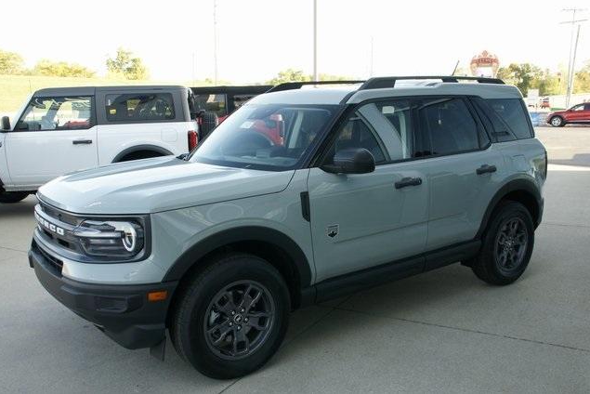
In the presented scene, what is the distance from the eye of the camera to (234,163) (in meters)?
4.00

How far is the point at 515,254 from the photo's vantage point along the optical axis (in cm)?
522

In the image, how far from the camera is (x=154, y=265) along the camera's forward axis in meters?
3.08

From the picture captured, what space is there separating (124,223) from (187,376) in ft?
3.69

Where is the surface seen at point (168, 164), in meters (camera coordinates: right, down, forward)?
(-0.94, -0.24, 4.21)

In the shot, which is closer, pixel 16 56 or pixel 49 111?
pixel 49 111

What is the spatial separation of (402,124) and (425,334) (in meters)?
1.57

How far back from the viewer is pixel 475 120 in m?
4.84

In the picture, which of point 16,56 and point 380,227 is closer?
point 380,227

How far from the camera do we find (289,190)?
11.7ft

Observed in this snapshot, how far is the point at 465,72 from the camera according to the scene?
56.6m

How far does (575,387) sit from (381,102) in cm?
225

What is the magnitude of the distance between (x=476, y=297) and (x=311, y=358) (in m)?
1.86

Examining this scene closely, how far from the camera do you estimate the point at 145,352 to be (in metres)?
3.89

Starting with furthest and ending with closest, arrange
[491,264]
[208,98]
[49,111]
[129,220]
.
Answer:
[208,98] > [49,111] > [491,264] > [129,220]

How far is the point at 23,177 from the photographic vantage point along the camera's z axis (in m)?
8.36

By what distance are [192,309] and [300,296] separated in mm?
789

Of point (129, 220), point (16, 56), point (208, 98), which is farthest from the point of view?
point (16, 56)

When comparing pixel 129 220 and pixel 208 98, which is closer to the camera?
pixel 129 220

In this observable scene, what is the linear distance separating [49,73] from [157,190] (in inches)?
3336

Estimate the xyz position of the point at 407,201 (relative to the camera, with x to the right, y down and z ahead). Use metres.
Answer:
(0.83, 0.03, 4.15)

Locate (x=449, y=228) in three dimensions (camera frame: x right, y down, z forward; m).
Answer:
(1.23, 0.25, 4.52)

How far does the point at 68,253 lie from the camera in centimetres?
326
